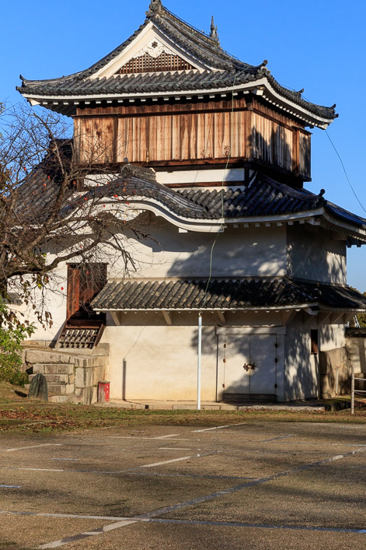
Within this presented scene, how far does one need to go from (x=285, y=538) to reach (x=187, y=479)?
3308 mm

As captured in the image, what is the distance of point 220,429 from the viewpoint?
16.8m

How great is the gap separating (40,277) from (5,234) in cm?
266

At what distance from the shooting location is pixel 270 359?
2521cm

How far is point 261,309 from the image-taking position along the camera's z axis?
24072 millimetres

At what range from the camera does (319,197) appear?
24.0 meters

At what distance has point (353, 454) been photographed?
12.7 m

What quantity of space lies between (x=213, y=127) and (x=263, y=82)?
234 cm

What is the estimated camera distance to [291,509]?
8.33 meters

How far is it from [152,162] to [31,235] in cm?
824

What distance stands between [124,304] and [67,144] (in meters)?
7.53

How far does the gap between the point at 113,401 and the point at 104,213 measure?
604 cm

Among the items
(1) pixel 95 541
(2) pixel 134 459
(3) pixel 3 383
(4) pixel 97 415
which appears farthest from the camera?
(3) pixel 3 383

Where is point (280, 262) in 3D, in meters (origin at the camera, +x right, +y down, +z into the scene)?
(2.92, -0.38, 25.51)

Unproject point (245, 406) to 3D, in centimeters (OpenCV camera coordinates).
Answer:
(173, 361, 2357)

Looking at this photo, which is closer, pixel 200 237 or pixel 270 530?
pixel 270 530

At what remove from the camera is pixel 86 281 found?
27.3m

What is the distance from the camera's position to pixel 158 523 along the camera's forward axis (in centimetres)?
760

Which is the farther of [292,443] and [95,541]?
[292,443]

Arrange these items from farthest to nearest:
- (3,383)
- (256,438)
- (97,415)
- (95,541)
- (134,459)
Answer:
(3,383)
(97,415)
(256,438)
(134,459)
(95,541)

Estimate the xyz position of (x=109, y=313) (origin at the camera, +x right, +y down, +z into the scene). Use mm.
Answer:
(-2336, 1239, 27028)

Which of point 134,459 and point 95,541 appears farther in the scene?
point 134,459

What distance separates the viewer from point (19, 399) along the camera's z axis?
23711 mm
